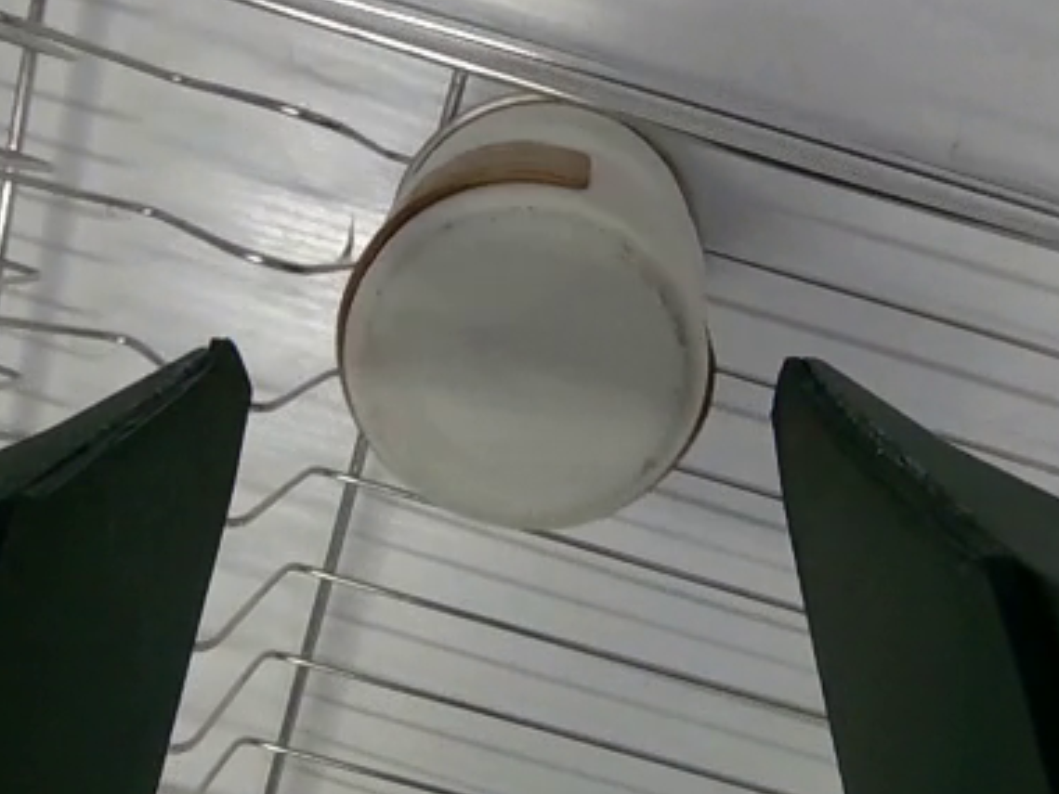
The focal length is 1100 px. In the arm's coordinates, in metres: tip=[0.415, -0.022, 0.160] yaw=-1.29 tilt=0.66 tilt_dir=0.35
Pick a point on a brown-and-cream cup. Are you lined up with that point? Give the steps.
Brown-and-cream cup: pixel (530, 310)
Where the gripper would land if lowered vertically: (530, 301)
Gap right in the picture ≈ -0.001 m
Gap up in the picture ≈ -0.002 m
Picture right, in the arm's axes = (cos(yaw), sin(yaw)) = (cos(-1.29), sin(-1.29)) = (0.277, -0.961)
Picture up, in the arm's axes = (-sin(yaw), cos(yaw)) = (0.961, 0.277)
Move = gap right · picture right + gap up · picture up = -0.001 · (0.277, -0.961) + (-0.002) · (0.961, 0.277) = (-0.002, 0.000) m
New position = tip + move = (0.415, -0.022) + (-0.002, 0.000) = (0.413, -0.022) m
Length of the move = √((-0.002)² + 0.000²) = 0.002 m
Lined up (within 0.02 m)? 0.002 < 0.02, so yes
